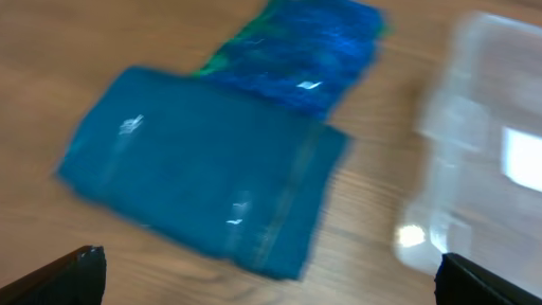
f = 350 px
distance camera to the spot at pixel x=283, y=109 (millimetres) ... 417
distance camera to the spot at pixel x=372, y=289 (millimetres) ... 385
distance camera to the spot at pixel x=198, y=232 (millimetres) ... 353
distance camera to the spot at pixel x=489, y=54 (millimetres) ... 399
